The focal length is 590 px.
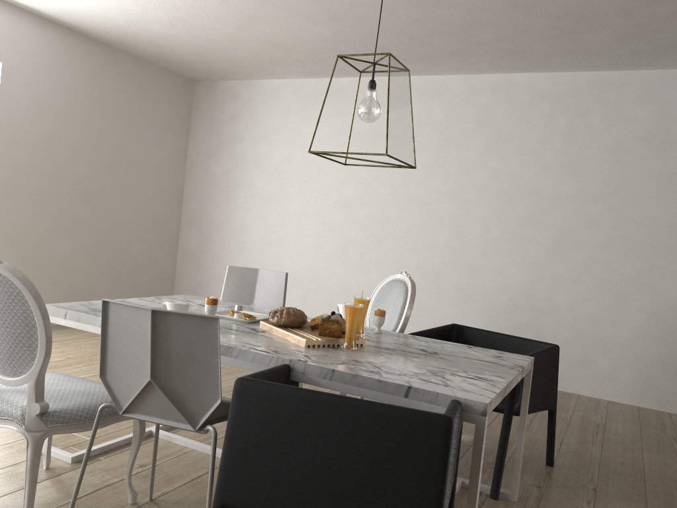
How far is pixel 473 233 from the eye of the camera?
4683 mm

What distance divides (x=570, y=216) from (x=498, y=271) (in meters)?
0.67

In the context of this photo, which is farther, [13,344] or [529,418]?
[529,418]

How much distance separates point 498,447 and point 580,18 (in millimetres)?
2489

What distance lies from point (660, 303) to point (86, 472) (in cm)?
375

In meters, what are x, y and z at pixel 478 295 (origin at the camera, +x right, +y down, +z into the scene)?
(1.11, 0.33, 4.66)

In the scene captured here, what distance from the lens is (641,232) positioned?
416 cm

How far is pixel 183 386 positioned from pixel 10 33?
379 cm

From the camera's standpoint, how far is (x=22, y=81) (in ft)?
14.2

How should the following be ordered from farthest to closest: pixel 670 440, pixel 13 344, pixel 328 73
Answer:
1. pixel 328 73
2. pixel 670 440
3. pixel 13 344

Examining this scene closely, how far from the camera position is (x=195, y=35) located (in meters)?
4.46

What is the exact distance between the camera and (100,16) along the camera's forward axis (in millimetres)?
4268

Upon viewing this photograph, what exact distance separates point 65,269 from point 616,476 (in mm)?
4228

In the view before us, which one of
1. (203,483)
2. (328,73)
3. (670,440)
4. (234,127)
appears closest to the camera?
(203,483)

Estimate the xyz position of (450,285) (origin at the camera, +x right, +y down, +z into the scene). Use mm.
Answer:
(910, 255, 4759)

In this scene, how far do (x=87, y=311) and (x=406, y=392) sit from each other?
1336 millimetres

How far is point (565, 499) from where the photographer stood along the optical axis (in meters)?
2.42

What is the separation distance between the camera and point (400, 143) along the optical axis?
210 cm

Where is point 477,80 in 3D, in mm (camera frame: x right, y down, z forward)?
(1108, -1389, 4691)

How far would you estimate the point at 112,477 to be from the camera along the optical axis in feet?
7.13

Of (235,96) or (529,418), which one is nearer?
(529,418)

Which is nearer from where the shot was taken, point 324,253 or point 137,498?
point 137,498

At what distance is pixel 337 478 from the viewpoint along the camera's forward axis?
141 centimetres
